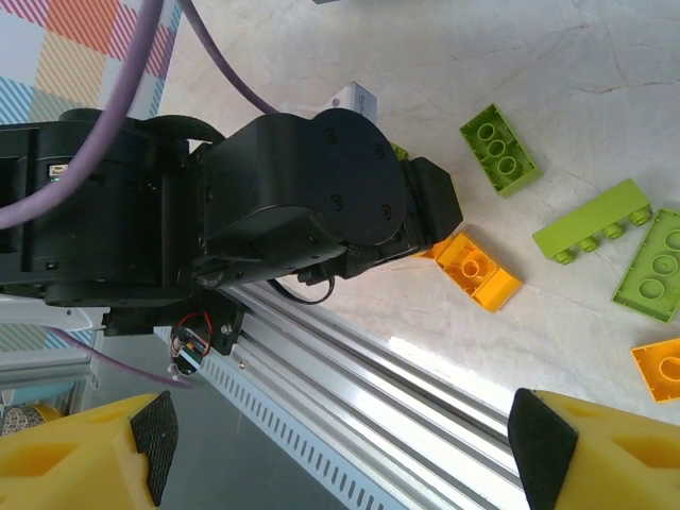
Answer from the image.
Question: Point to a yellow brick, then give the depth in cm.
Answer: (478, 271), 31cm

